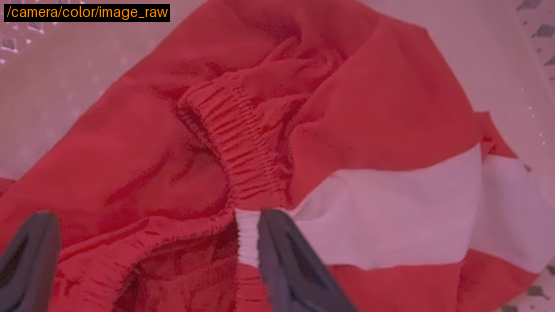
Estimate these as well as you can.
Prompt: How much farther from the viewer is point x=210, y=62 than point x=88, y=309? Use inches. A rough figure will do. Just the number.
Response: 1

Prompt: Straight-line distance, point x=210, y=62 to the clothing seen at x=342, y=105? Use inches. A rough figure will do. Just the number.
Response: 2

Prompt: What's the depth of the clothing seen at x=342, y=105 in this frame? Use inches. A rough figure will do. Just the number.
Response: 6

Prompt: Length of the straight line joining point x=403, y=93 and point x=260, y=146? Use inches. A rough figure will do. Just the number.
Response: 2

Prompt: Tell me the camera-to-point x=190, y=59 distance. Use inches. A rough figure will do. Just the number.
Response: 7

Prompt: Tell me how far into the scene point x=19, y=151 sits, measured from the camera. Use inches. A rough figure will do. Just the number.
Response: 7

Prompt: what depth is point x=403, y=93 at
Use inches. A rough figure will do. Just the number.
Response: 7

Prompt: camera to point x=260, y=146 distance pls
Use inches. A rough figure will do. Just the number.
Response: 6

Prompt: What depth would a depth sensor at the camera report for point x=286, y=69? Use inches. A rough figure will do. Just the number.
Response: 7

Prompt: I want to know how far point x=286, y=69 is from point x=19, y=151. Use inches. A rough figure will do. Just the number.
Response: 4

